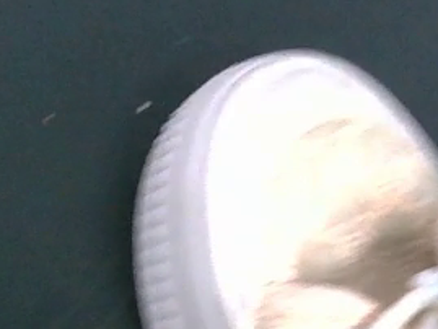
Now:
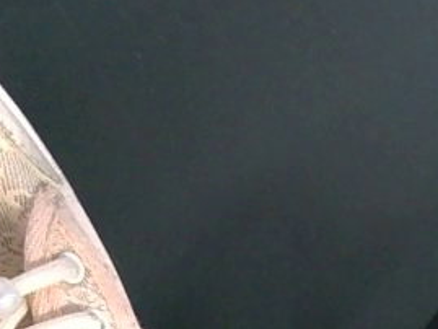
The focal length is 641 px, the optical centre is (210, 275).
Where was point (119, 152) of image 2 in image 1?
out of view
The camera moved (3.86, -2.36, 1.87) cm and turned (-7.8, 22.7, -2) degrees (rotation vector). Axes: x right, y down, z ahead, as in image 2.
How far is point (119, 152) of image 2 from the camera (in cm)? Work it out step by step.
In image 1: out of view, so can't triangulate
Depth by eye ≈ 24.0 cm
